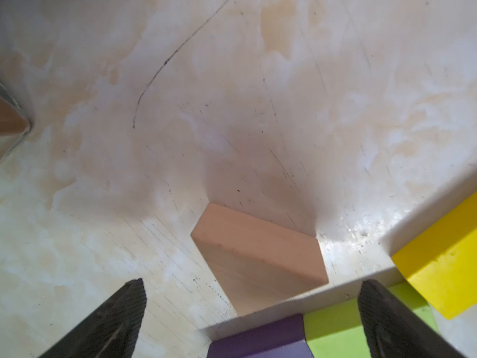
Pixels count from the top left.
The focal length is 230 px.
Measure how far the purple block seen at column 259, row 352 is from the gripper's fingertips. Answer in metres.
roughly 0.052m
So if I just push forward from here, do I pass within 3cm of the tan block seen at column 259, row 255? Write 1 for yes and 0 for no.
1
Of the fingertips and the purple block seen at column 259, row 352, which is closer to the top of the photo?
the fingertips
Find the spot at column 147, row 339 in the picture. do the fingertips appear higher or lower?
higher
